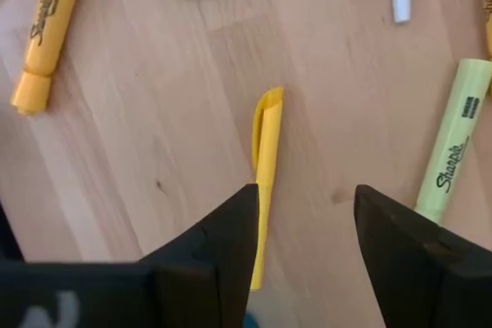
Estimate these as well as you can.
- How far forward must the end effector still travel before its fingertips draw level with the pale green marker seen at <453, 152>?
A. 2 cm
B. 4 cm
C. 8 cm
D. 1 cm
- C
- Find the depth of the slim yellow marker seen at <264, 162>.
A. 20 cm
B. 39 cm
C. 74 cm
- A
